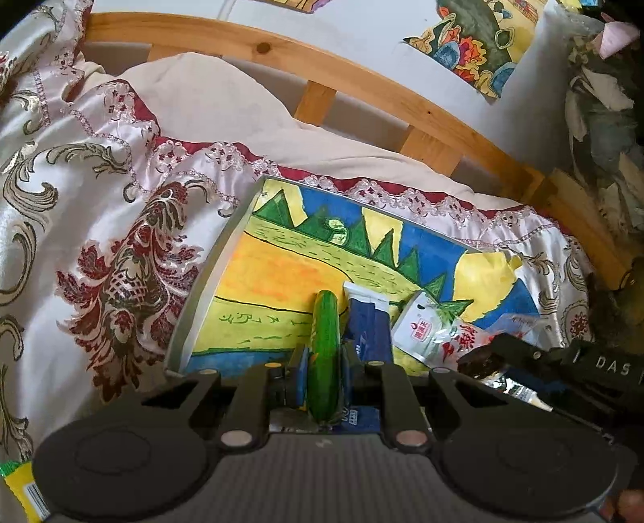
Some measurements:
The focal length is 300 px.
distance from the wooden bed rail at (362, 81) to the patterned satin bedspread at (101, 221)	40.7 cm
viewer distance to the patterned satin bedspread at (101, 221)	21.0 cm
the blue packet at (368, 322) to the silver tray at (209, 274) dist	12.3 cm
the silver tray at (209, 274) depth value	20.3 cm
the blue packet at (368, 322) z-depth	22.5 cm
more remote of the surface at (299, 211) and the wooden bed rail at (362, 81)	The wooden bed rail at (362, 81)
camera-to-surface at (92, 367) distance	12.1 cm
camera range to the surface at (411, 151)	47.4 cm
